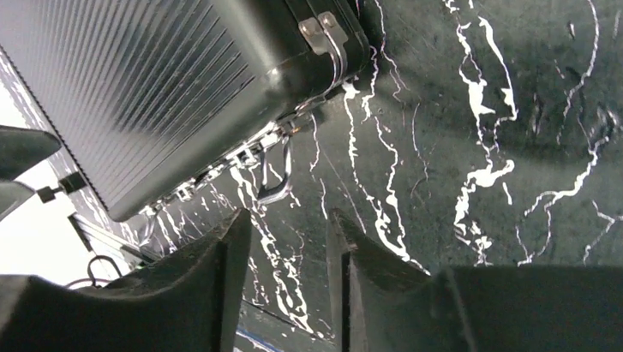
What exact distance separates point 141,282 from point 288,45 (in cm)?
9.4

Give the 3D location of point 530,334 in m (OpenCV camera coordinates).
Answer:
(0.018, 0.013, 0.031)

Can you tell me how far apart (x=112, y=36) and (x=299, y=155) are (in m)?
0.127

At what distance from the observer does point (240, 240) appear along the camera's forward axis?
129 mm

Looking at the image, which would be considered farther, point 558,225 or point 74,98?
point 74,98

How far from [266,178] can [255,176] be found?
0.012 meters

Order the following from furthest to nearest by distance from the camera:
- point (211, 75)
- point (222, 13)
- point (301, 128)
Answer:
point (301, 128), point (211, 75), point (222, 13)

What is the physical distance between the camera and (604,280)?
0.034 meters

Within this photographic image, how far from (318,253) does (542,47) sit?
20.5cm

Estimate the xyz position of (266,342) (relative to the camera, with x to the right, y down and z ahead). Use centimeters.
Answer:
(-5.6, 20.4, 45.7)

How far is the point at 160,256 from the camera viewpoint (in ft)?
1.761

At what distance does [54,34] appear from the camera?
0.777 feet

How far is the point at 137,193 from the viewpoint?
0.269 m

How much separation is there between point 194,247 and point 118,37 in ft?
0.464

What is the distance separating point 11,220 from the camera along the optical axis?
2.239ft

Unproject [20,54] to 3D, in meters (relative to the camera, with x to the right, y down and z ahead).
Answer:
(-0.236, -0.099, 0.294)

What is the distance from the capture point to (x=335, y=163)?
0.233 metres

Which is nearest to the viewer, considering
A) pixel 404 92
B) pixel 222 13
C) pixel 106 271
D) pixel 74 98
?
pixel 222 13

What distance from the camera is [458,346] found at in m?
0.035

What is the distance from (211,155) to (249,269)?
0.216 meters

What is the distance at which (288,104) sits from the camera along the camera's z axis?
0.138 m

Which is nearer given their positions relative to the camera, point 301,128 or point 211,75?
point 211,75

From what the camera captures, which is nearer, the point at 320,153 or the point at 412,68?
the point at 412,68
